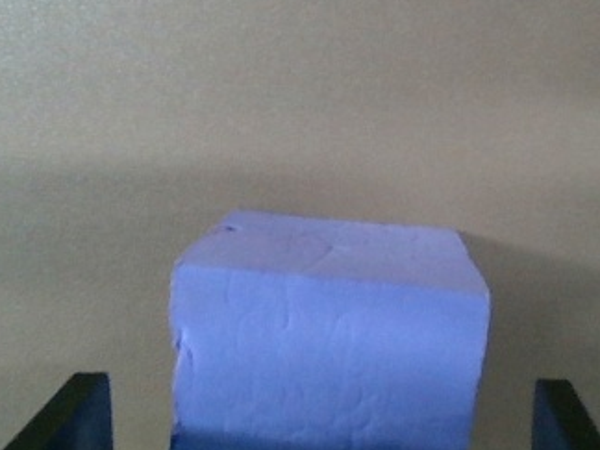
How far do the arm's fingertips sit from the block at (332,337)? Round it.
5 cm

